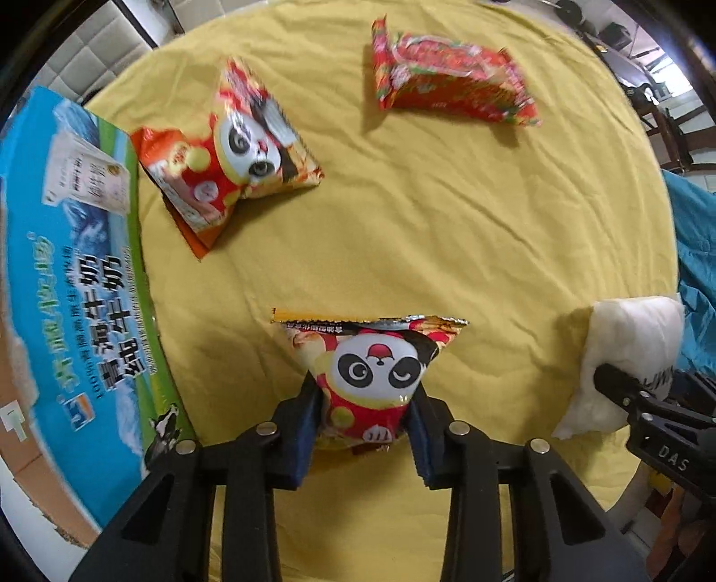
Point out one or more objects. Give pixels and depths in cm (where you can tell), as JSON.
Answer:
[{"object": "yellow tablecloth", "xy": [448, 233], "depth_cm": 12.6}, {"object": "panda snack bag", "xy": [376, 372], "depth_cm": 9.4}, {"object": "blue milk carton box", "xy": [76, 287]}, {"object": "red snack bag", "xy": [452, 76]}]

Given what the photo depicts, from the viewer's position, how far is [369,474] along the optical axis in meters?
0.13

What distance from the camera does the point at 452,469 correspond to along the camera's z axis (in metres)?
0.06

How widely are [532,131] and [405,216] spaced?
11.6 cm

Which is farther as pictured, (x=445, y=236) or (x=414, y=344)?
(x=445, y=236)

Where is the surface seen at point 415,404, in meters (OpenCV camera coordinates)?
(0.020, 0.036, 0.091)

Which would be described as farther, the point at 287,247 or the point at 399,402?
the point at 287,247

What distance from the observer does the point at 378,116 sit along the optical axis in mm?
124

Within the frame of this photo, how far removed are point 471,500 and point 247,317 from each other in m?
0.12

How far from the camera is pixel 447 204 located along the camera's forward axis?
126mm

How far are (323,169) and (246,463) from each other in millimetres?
129

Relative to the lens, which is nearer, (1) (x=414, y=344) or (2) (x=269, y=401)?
(1) (x=414, y=344)

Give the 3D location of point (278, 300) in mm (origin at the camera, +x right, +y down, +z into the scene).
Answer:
(-39, -1, 129)

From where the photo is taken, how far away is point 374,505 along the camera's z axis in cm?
13.4

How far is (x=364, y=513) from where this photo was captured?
5.28 inches

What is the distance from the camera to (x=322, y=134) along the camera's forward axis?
0.12 m

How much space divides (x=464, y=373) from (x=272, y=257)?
111mm

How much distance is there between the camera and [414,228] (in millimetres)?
126
